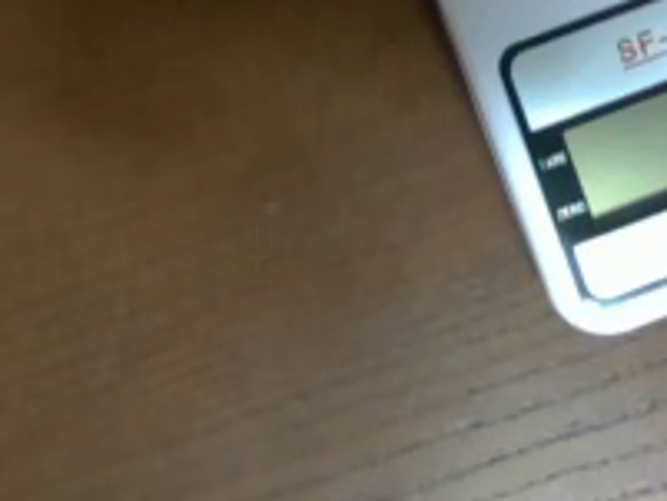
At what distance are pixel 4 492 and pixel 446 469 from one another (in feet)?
0.304

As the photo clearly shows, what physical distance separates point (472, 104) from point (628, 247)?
42 millimetres

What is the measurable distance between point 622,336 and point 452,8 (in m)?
0.080

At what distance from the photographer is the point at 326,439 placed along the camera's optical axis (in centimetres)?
23.4

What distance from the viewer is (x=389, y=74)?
0.738 ft

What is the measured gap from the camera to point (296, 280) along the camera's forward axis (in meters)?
0.231

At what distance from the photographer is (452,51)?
0.732 feet

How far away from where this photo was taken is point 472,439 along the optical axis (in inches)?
9.13

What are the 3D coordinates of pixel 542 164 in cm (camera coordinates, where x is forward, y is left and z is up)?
(20.5, -4.1, 1.7)

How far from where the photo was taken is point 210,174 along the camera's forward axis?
230 millimetres

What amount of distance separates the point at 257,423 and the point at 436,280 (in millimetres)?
48

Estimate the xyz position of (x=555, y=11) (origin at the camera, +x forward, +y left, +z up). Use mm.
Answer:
(199, -43, 45)

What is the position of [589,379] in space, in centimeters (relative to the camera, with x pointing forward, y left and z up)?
(22.9, -5.5, -2.8)

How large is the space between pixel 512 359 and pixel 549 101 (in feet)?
0.192

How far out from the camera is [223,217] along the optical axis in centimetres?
23.1

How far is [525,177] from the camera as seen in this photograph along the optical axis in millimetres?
206

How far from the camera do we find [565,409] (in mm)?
230
